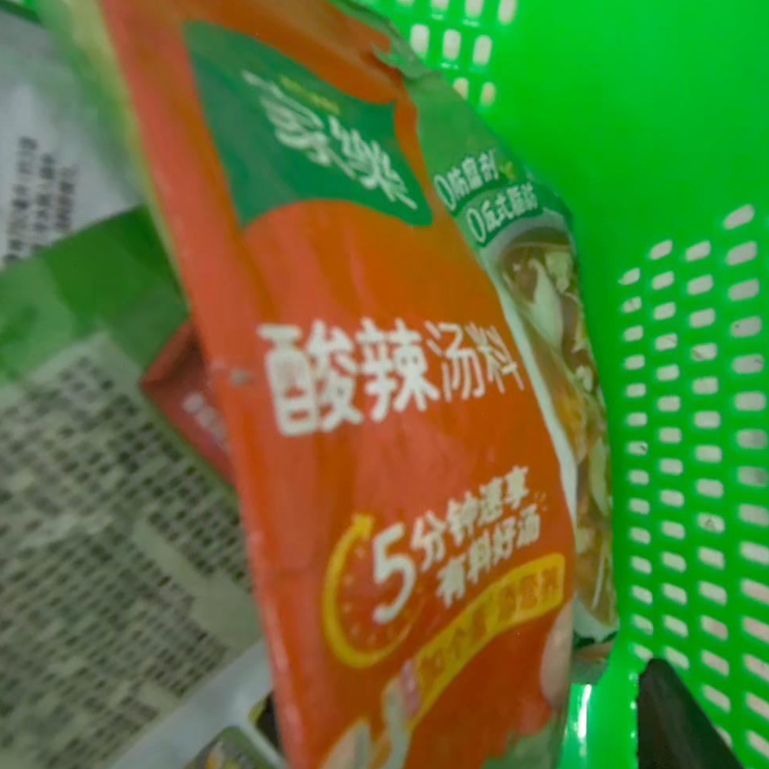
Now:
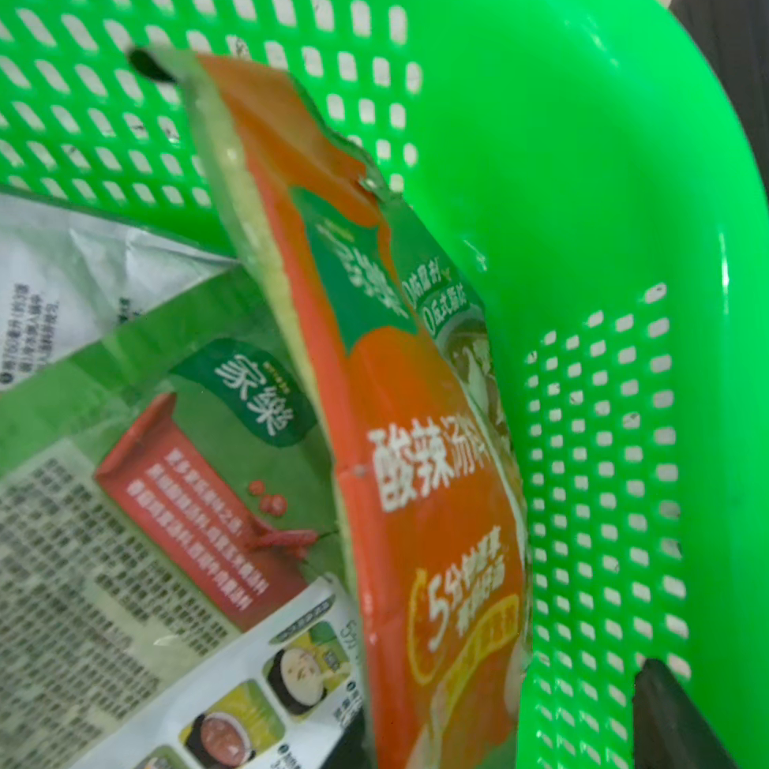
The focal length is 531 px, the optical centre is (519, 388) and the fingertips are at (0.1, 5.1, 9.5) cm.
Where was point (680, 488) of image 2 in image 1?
out of view
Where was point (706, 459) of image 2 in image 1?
out of view
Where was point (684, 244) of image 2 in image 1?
out of view
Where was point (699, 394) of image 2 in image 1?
out of view
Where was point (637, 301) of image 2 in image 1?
out of view
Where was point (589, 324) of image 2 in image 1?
[728, 224]
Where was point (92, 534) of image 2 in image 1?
[141, 461]
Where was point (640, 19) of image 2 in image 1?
out of view
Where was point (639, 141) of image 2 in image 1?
out of view
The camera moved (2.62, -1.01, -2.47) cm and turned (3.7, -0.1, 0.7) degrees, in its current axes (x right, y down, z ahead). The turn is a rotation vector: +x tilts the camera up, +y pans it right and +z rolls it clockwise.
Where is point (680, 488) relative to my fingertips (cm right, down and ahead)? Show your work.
In image 1: out of view, so can't triangulate
Depth by eye ≈ 11.0 cm
Right of the camera ≈ 3.3 cm
Down from the camera ≈ 1.9 cm
From the fingertips = (right, down, depth) - fingertips = (3.3, 1.9, 11.0) - (0.1, 5.1, 9.5) = (3.2, -3.2, 1.5) cm
Between the fingers? no
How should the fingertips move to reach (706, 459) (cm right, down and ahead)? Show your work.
In image 1: out of view, so can't triangulate
Depth by eye ≈ 10.5 cm
Right of the camera = (x - centre x) · depth / focal length = (706 - 519) · 10.5 / 531 = 3.7 cm
Down from the camera = (y - centre y) · depth / focal length = (459 - 388) · 10.5 / 531 = 1.4 cm
From the fingertips = (right, down, depth) - fingertips = (3.7, 1.4, 10.5) - (0.1, 5.1, 9.5) = (3.6, -3.7, 1.0) cm
Between the fingers? no
